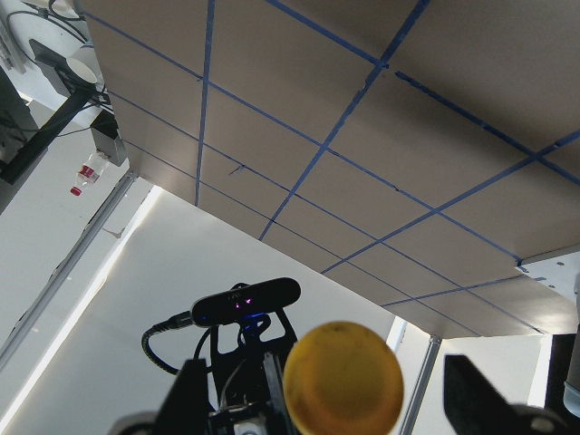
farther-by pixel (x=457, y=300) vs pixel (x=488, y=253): 10.8 in
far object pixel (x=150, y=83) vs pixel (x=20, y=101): Pixel (x=20, y=101)
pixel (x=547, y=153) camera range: 21.4 in
